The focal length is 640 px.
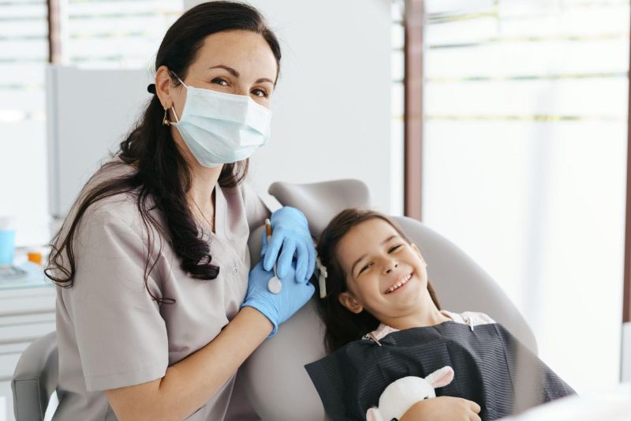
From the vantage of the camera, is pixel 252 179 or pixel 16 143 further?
pixel 16 143

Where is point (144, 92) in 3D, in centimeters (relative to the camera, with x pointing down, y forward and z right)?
(-42, 228, -61)

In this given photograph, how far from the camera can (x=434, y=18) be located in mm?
251

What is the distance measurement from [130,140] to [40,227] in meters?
2.22

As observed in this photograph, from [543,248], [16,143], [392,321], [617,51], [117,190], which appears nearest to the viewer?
[543,248]

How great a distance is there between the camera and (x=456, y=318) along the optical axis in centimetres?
139

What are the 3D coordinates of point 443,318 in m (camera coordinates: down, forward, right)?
(0.23, 1.38, 0.28)

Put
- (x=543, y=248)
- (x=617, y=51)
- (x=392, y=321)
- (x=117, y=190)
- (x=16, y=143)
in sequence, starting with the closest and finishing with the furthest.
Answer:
1. (x=543, y=248)
2. (x=117, y=190)
3. (x=392, y=321)
4. (x=617, y=51)
5. (x=16, y=143)

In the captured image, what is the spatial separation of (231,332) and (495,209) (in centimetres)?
84

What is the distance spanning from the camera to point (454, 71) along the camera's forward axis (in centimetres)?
53

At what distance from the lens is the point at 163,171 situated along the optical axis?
1245 millimetres

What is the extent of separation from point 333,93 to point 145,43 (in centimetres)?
173

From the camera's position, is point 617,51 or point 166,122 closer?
point 166,122

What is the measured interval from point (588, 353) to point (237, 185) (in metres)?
1.01

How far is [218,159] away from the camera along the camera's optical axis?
1286 millimetres

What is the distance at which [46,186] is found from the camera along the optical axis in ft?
11.1

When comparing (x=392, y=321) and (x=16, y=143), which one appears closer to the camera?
(x=392, y=321)

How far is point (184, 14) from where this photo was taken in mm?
1266

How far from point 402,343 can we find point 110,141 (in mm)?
1396

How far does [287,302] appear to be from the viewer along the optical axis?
4.20 feet

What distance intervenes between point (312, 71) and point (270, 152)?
1.02 feet

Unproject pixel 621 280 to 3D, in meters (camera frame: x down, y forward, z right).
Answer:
(0.20, 1.87, 0.89)

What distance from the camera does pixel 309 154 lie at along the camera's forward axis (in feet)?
7.19
